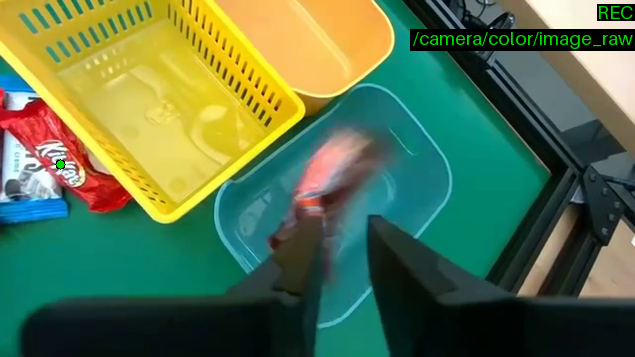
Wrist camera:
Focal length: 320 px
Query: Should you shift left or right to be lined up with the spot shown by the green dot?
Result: I'd say left.
